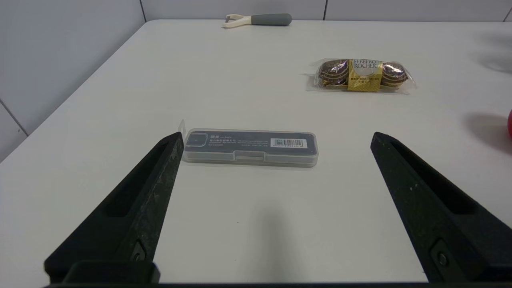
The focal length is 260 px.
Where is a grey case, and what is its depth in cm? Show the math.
Position in the image: (250, 147)
Endpoints: (250, 164), (251, 130)
Apparent size = √((251 − 250)² + (164 − 130)²) = 34 px
Real size ≈ 4.1 cm
Distance from the camera = focal length × real size ÷ apparent size = 260 × 4.1 ÷ 34 = 31.4 cm
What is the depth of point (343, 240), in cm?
22.9
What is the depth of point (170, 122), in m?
0.350
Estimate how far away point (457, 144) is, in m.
0.310
